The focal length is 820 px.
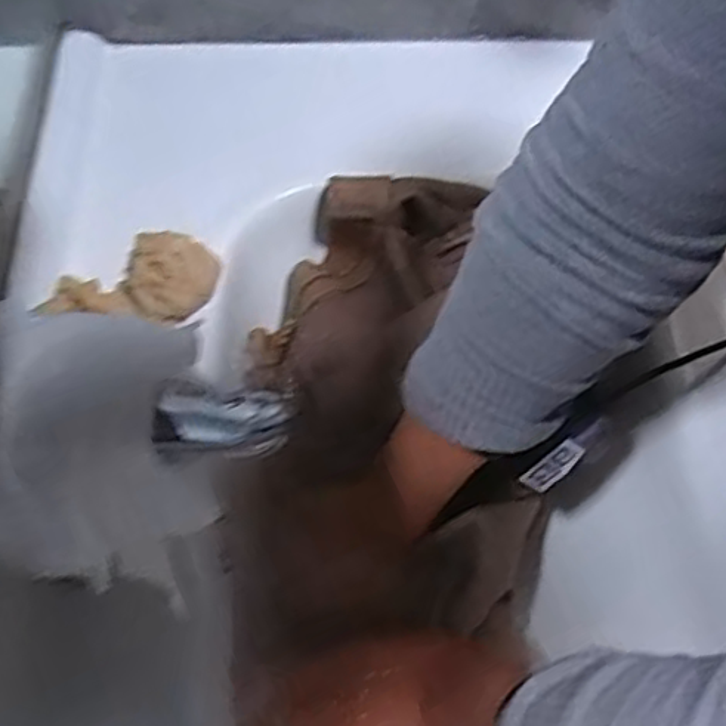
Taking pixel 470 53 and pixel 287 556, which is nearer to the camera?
pixel 287 556

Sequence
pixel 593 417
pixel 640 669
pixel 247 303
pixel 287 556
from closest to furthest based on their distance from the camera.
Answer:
pixel 640 669 < pixel 593 417 < pixel 287 556 < pixel 247 303

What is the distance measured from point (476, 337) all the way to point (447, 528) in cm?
15.7

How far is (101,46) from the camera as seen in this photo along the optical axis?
0.65 meters

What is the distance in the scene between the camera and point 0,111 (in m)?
0.64

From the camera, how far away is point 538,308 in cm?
37.9

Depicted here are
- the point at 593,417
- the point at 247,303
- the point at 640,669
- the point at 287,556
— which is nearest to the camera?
the point at 640,669

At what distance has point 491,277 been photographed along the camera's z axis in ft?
1.25

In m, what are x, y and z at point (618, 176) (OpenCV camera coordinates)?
(0.102, -0.074, 0.319)

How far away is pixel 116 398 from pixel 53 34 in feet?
1.43

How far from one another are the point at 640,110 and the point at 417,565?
30.8 centimetres

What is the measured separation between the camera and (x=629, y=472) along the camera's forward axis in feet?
1.75

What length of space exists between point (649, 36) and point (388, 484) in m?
0.32

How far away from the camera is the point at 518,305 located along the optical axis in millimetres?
383

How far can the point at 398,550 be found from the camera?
0.51m

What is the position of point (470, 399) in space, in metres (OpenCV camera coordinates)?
(0.056, 0.019, 0.424)

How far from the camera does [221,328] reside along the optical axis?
0.61 meters

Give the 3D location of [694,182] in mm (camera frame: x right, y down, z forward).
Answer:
(128, -70, 307)

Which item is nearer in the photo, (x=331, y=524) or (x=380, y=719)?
(x=380, y=719)

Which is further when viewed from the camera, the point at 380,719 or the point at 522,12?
the point at 522,12

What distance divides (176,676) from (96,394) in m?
0.21

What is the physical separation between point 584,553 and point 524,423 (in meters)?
0.16

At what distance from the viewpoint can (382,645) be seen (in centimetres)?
48.8
